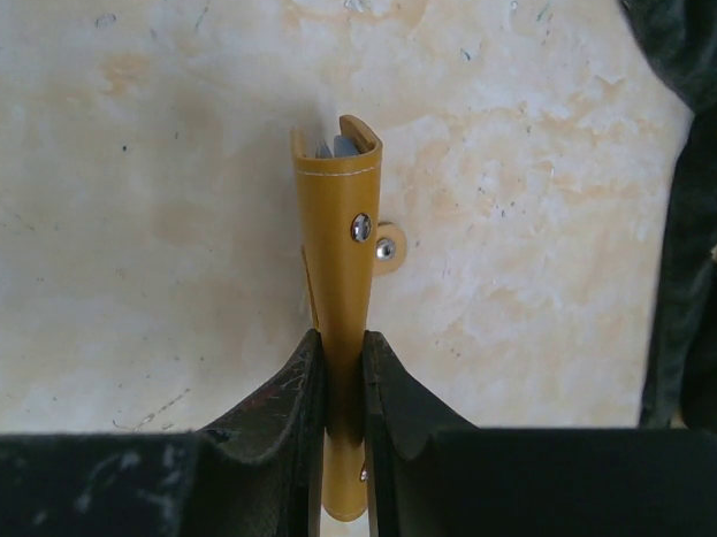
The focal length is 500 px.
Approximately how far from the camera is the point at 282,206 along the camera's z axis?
0.189 m

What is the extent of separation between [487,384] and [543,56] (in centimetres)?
17.3

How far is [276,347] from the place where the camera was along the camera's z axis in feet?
0.663

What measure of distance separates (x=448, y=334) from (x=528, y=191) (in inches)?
3.35

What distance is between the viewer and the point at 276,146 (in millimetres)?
183

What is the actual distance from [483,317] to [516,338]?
0.106 ft

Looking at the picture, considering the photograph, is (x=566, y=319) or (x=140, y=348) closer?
(x=140, y=348)

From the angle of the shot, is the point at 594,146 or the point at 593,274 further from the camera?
the point at 593,274

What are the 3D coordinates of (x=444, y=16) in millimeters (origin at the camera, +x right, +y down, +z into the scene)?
(36, -105, 206)

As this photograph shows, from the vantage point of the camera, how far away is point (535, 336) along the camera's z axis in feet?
0.951

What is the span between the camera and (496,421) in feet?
0.951

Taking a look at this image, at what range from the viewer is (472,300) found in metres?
0.255

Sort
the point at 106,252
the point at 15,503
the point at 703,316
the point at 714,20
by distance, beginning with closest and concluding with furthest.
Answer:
the point at 15,503 → the point at 106,252 → the point at 714,20 → the point at 703,316

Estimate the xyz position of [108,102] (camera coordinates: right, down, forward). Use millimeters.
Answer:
(-76, -51, 152)

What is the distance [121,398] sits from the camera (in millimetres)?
174

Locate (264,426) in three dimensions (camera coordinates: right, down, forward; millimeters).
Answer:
(-15, 25, 77)

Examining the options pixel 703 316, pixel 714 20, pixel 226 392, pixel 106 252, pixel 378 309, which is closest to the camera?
pixel 106 252

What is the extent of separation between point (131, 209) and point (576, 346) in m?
0.270

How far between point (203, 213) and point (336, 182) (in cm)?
8.4

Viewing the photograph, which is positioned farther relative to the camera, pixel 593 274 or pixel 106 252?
pixel 593 274

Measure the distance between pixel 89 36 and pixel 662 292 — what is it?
1.204ft

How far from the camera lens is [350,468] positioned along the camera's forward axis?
13.7 centimetres

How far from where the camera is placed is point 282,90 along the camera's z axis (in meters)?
0.179
